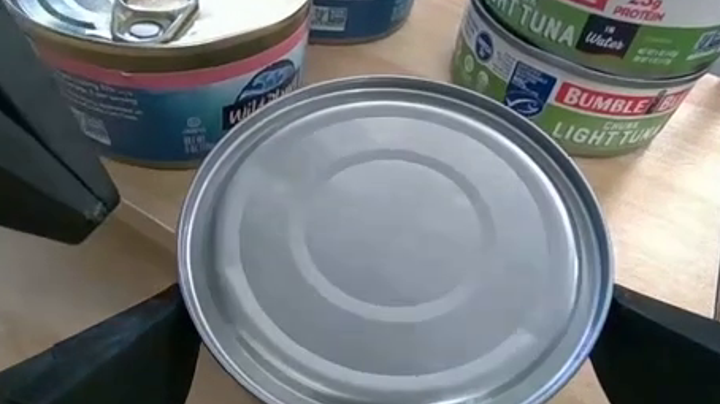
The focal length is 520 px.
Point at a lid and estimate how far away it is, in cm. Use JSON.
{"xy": [394, 247], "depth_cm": 9.7}
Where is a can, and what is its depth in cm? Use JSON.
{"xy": [630, 0], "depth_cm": 13.0}
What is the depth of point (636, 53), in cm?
14.0
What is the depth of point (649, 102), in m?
0.15
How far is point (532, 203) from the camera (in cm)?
10.0
